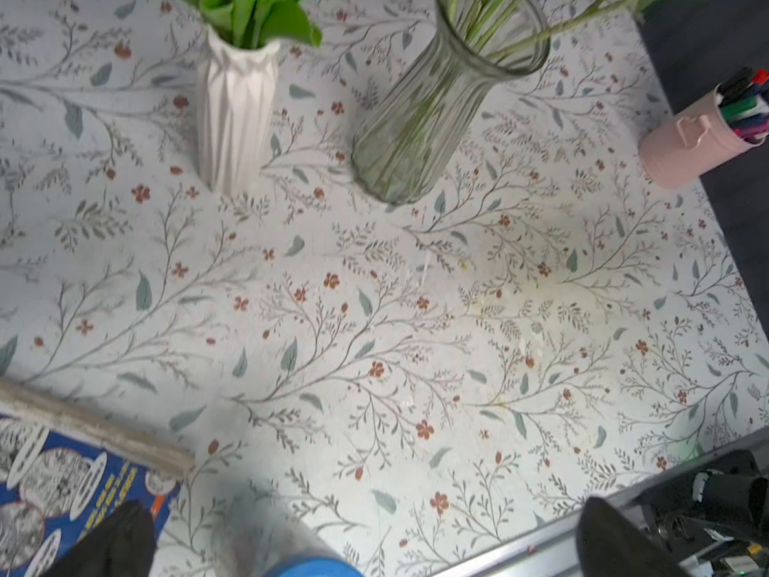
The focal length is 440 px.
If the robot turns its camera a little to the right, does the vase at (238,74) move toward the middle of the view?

no

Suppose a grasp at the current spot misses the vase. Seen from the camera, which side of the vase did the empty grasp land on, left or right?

right

